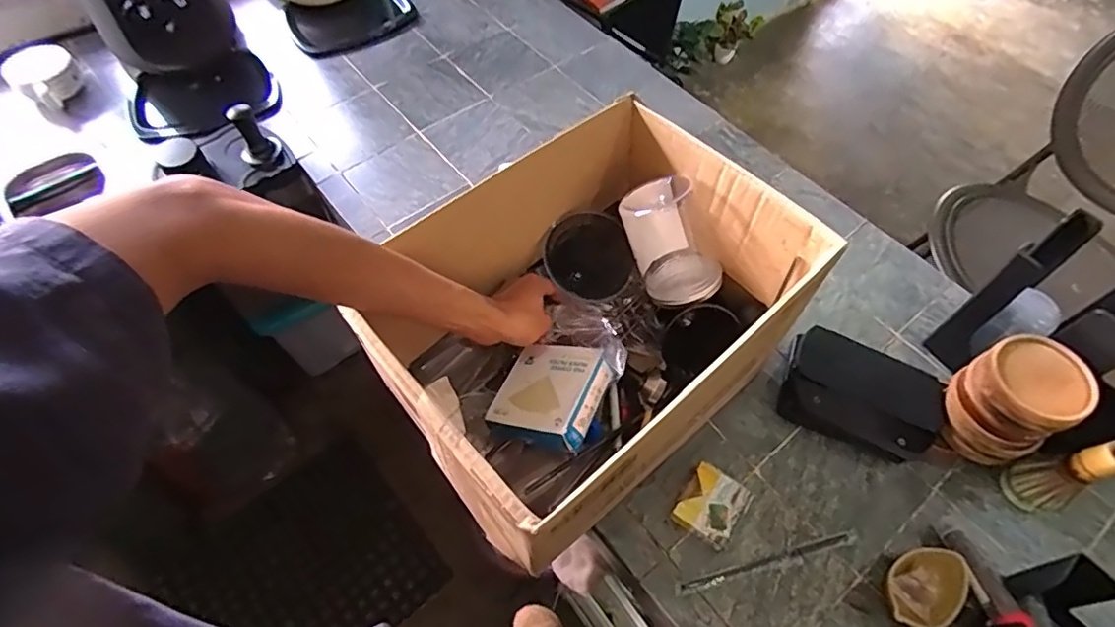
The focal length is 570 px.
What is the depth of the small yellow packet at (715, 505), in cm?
63.9
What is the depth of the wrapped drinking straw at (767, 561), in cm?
62.3
